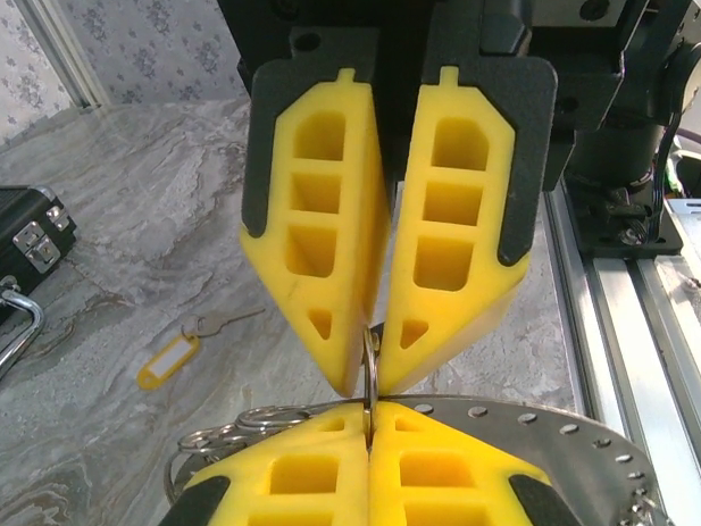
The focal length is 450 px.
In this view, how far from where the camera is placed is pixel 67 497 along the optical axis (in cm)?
25.4

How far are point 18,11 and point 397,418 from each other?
0.893 metres

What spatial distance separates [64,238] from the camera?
1.360 ft

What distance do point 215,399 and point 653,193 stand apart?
356mm

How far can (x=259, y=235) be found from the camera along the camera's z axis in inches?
3.66

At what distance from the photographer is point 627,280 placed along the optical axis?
1.016 ft

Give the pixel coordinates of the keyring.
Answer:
(372, 370)

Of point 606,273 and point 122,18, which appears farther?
point 122,18

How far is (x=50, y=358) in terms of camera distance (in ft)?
1.091

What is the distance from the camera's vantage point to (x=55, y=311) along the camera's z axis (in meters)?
0.370

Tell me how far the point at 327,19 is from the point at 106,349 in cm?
31.4

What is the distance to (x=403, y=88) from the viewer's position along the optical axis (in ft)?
0.375

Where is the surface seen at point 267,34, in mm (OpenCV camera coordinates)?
(-20, -55, 107)

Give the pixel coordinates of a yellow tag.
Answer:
(174, 358)

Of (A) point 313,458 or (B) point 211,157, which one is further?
(B) point 211,157

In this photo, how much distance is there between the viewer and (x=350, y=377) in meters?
0.092

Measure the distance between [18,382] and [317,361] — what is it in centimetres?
33.3

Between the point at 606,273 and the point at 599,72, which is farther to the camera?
the point at 606,273

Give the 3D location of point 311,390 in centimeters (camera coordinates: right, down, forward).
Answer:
(-2.4, 8.0, 28.2)
